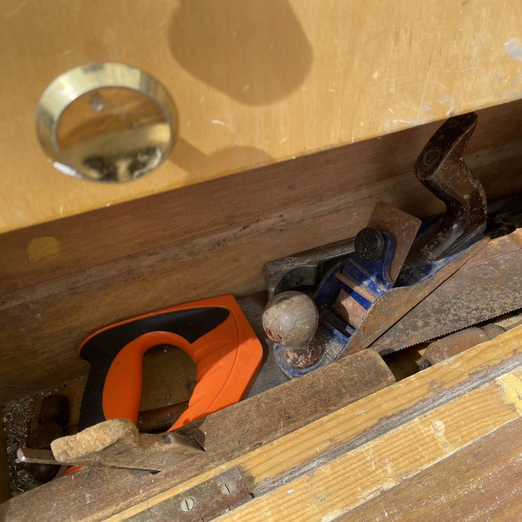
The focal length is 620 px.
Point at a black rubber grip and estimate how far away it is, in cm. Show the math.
Location: (127, 335)
Opposite edges: (80, 404), (226, 308)
Size in the image = √((226 - 80)² + (404 - 308)²) = 175 px
Real size ≈ 14.1 cm
Distance from the camera = focal length · real size / size in the image = 620 · 14.1 / 175 = 50.0 cm
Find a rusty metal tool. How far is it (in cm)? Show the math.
Location: (386, 263)
Opposite edges: (284, 372), (476, 117)
Size in the image = √((476 - 284)² + (372 - 117)²) = 319 px
Real size ≈ 25.6 cm
Distance from the camera = focal length · real size / size in the image = 620 · 25.6 / 319 = 49.8 cm
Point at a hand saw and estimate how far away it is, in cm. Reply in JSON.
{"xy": [516, 270], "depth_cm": 52.3}
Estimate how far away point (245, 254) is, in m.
0.525
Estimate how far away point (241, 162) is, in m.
0.292
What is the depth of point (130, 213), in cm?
45.2
